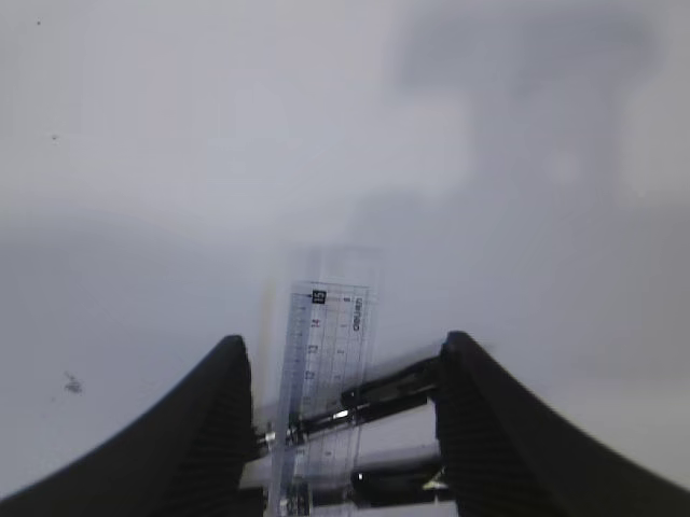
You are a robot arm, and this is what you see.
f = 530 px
Question: Can you estimate how far the surface at (29,33) is from the surface at (25,252)?
[a] 4 cm
[b] 14 cm
[c] 8 cm
Answer: [c]

Question: Can you estimate how far the surface at (96,115) is from the surface at (537,197)?
[a] 17 cm
[b] 9 cm
Answer: [a]

Question: Can you estimate how far the surface at (253,443) is from the surface at (55,70)?
[a] 16 cm
[b] 49 cm
[c] 87 cm
[d] 28 cm
Answer: [a]

Question: Estimate the camera's range to the surface at (253,443).
[a] 29 cm
[b] 20 cm
Answer: [b]

Question: Which of the surface at (29,33) and the surface at (541,307) is the camera farther from?
[a] the surface at (29,33)
[b] the surface at (541,307)
Answer: [b]

Question: Give me the range from the camera to the surface at (25,252).
[a] 8 cm
[b] 13 cm
[c] 20 cm
Answer: [c]

